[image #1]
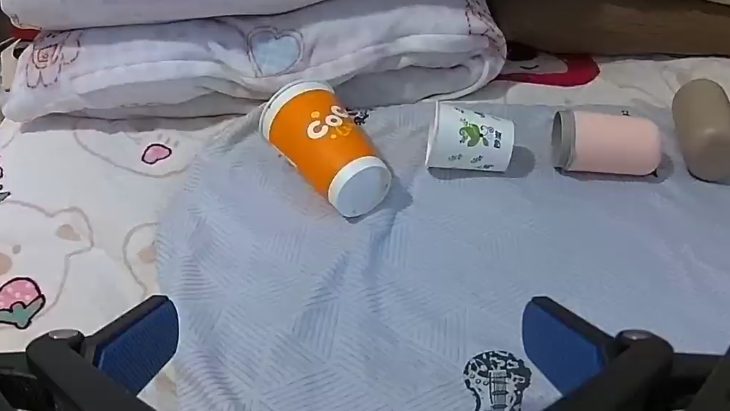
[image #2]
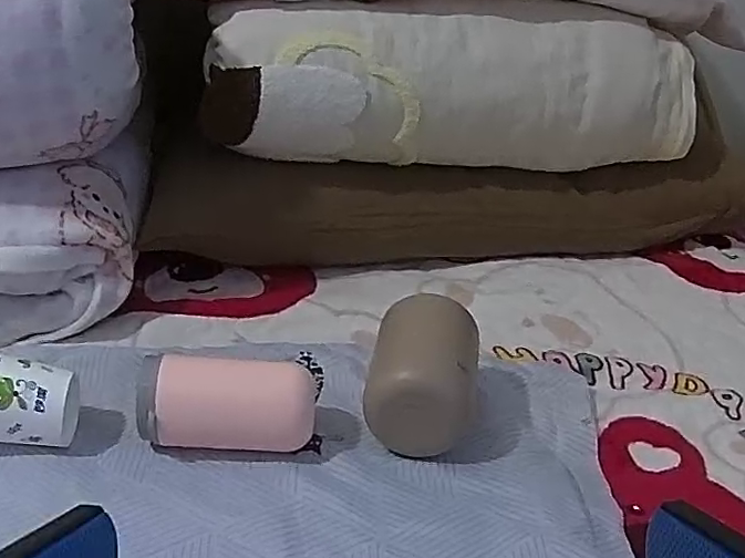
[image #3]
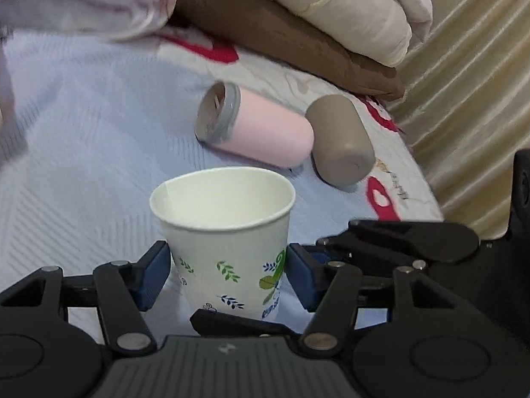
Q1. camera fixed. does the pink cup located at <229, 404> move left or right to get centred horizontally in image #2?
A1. right

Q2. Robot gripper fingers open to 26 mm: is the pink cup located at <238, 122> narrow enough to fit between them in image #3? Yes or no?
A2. no

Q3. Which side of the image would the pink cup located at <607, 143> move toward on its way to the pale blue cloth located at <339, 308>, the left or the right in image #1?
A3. left

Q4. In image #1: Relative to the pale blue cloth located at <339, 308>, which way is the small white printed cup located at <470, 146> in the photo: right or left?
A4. right

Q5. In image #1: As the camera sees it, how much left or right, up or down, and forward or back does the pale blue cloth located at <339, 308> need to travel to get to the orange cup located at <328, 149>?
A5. 11 mm left; 130 mm up; 71 mm forward

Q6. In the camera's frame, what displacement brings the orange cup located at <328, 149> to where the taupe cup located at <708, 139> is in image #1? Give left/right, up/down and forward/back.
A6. 396 mm right; 13 mm up; 23 mm back

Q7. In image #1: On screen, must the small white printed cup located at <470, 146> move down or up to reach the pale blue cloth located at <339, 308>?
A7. down

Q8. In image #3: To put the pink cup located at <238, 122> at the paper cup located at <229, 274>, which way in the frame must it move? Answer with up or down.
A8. down

